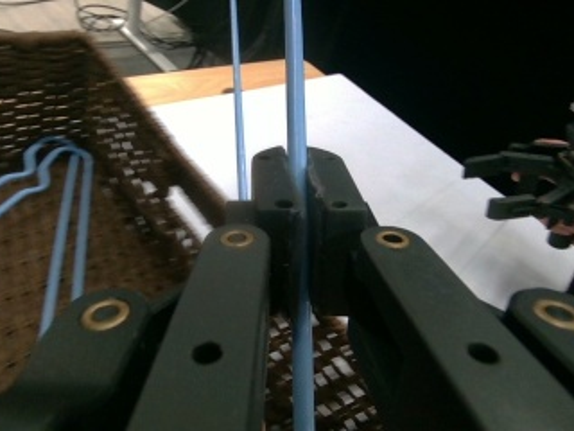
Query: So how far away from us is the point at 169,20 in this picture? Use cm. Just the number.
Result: 212.1
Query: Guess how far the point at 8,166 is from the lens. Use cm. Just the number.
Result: 33.6
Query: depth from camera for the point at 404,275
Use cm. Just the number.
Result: 7.0
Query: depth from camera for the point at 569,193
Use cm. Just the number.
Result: 38.3
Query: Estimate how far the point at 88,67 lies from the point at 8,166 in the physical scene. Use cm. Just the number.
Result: 11.6
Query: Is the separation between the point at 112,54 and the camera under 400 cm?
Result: yes
